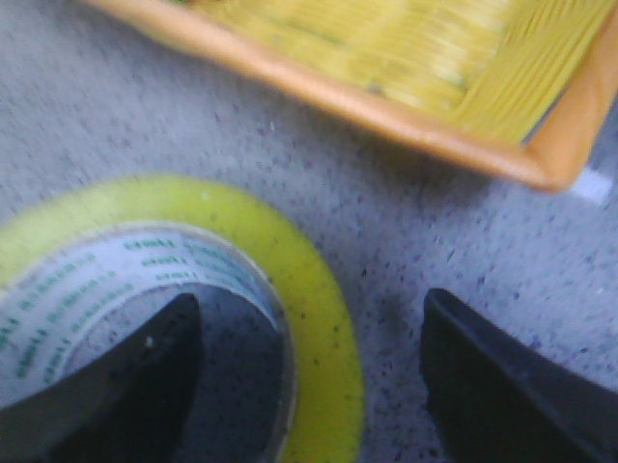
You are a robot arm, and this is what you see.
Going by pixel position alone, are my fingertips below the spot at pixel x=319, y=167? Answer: yes
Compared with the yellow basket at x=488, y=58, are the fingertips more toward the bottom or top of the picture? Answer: bottom
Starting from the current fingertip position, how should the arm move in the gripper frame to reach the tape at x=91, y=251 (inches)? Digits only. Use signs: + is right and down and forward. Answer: [-2.4, -0.6, 1.0]
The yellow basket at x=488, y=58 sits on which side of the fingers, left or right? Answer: right
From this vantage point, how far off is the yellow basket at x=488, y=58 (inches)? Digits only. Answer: 7.1
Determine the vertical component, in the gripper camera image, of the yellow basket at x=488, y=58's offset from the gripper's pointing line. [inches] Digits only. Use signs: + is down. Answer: -2.5
